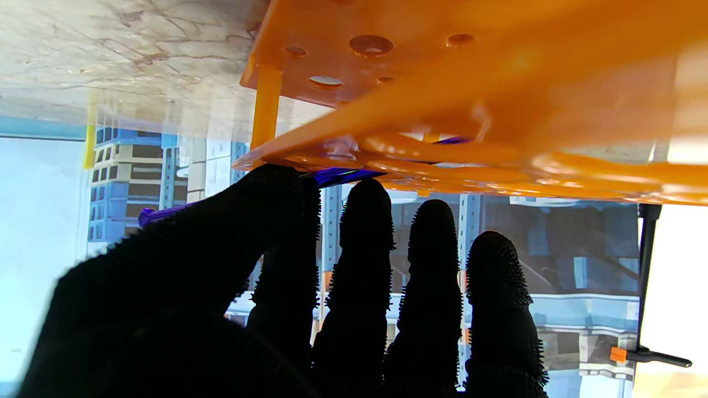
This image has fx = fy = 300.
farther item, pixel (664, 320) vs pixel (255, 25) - pixel (664, 320)
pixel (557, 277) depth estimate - 510 mm
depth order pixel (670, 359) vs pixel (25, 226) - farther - pixel (670, 359)
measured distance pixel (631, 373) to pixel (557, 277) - 223 mm
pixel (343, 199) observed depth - 476 mm
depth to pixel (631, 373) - 519 mm
